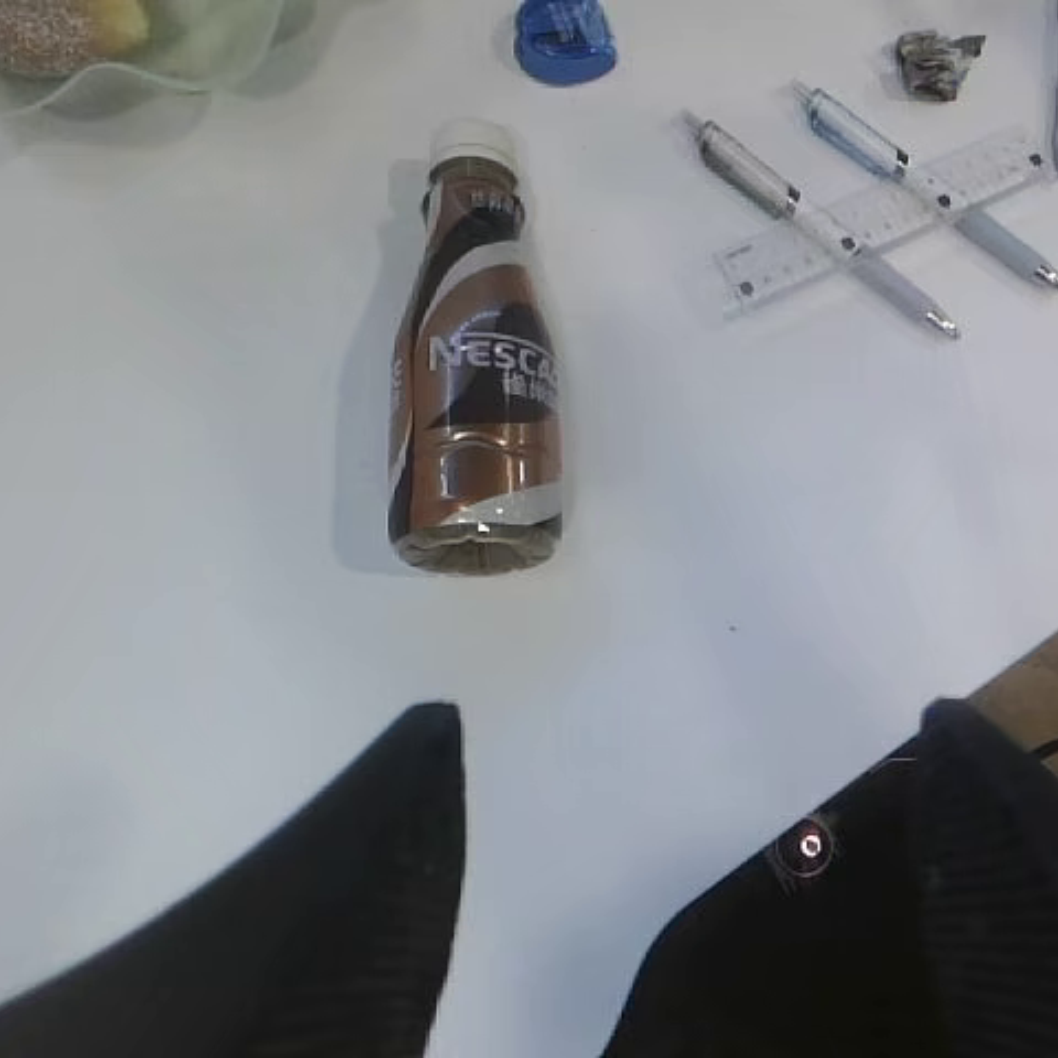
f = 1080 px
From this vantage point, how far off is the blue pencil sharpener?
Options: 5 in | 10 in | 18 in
18 in
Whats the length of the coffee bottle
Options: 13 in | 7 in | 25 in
7 in
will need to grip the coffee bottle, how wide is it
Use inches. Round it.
2 in
